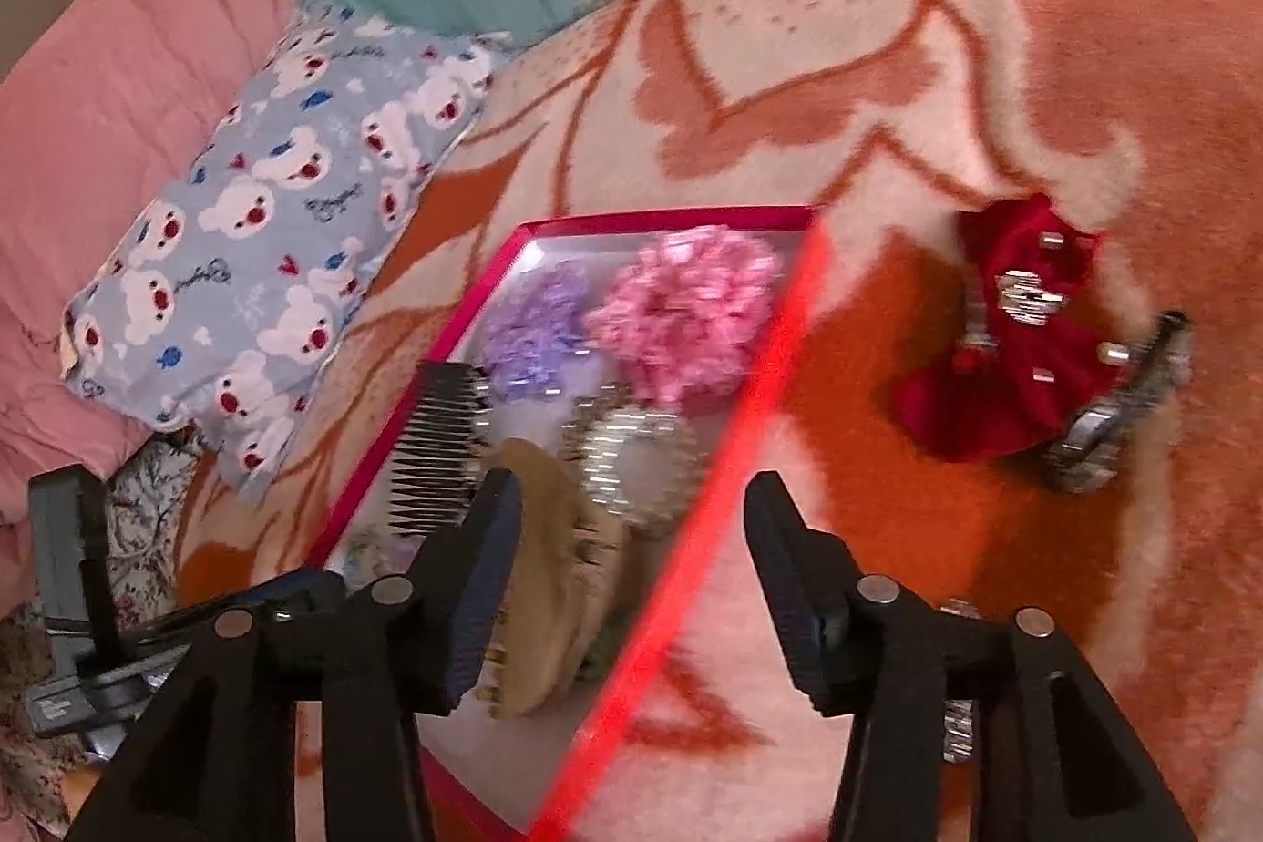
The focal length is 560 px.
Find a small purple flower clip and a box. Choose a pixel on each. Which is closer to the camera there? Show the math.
Small purple flower clip: pixel (531, 331), depth: about 28.3 cm
Box: pixel (521, 775), depth: about 16.3 cm
Comparison: 16.3 < 28.3
Closer to the camera: box
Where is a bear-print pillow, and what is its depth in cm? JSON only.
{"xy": [212, 318], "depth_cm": 38.9}
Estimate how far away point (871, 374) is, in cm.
20.7
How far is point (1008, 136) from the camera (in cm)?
23.5
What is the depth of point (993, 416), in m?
0.157
